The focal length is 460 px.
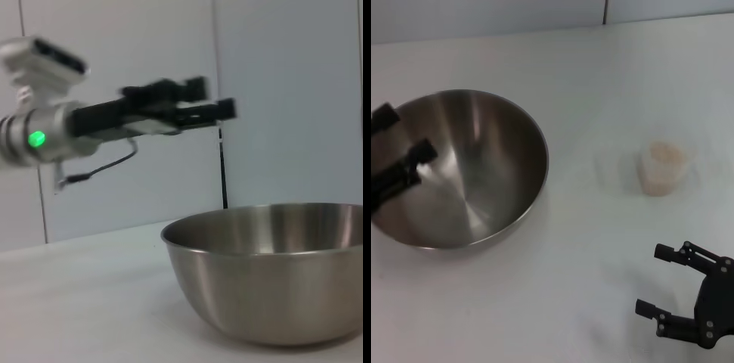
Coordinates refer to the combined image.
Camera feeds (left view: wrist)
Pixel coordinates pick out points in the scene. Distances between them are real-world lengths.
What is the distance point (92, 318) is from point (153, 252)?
26.5 cm

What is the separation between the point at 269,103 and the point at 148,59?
0.258m

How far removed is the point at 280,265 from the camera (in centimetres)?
31.5

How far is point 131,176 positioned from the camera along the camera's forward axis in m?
0.929

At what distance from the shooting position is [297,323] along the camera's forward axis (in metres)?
0.333

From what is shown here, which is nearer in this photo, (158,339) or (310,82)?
(158,339)

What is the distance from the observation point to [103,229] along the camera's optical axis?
2.983 ft

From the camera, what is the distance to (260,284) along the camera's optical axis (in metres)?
0.326

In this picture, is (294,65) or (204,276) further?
(294,65)

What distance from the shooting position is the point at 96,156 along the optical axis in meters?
0.888

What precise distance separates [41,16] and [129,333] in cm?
61.7

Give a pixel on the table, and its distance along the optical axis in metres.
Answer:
(71, 301), 0.520 metres

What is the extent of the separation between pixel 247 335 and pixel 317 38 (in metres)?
0.564

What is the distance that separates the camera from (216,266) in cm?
33.7

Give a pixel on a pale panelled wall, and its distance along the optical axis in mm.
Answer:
[290, 91], 824 mm

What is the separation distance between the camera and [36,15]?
32.14 inches

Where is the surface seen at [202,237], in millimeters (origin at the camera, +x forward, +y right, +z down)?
(483, 22, 59)

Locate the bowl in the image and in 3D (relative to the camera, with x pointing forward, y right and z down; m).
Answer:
[287, 269], at (0.315, 0.074, 0.061)

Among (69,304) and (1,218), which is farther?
(1,218)

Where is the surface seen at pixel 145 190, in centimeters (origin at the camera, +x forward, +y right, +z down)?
(94.6, -7.4, 1.8)
